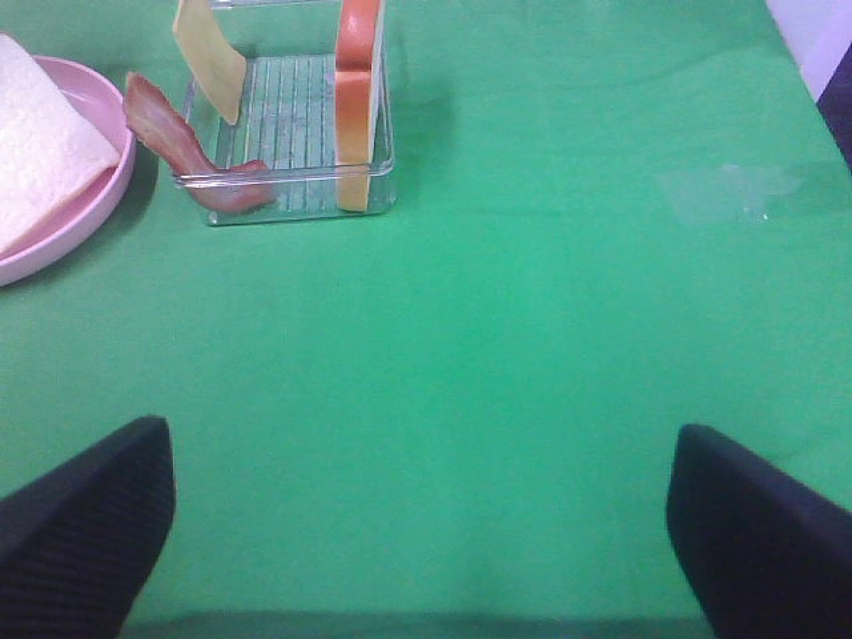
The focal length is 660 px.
Question: Suppose a grasp at the current spot misses the bacon at pixel (157, 125). Seen from the camera, which side of the empty grasp is the bacon at pixel (157, 125) on, left or right?
Answer: left

Question: Suppose the bread slice at pixel (55, 152) and a cup placed at the exact middle of the image trade positions. Which way does the cup travel, left or right?
Answer: left

